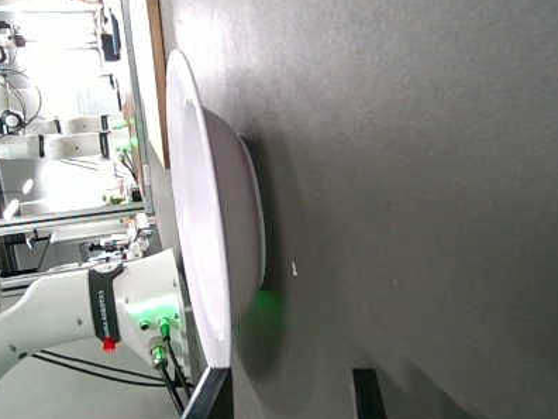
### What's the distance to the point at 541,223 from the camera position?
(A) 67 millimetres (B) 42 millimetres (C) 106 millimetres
C

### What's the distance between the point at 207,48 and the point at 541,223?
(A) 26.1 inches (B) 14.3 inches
B

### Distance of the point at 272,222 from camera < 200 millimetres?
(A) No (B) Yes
A

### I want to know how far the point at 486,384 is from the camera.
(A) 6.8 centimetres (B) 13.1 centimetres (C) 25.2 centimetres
B

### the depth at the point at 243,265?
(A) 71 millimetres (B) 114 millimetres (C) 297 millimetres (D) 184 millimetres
C

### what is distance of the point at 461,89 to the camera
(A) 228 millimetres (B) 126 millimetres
B

